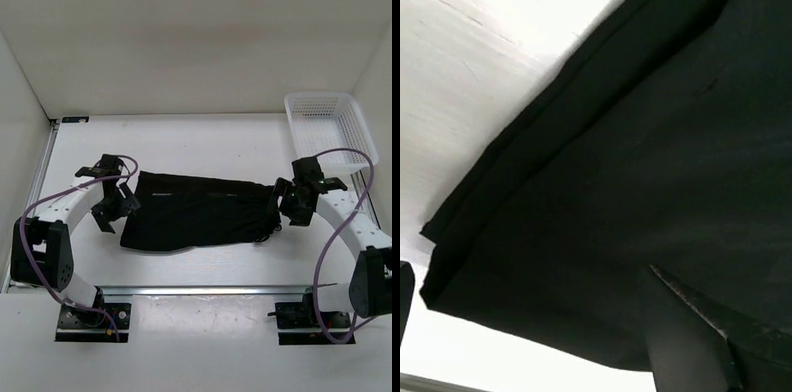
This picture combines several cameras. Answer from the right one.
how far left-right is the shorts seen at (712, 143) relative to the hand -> right: 0.078 m
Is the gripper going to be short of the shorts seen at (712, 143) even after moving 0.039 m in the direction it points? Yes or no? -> yes
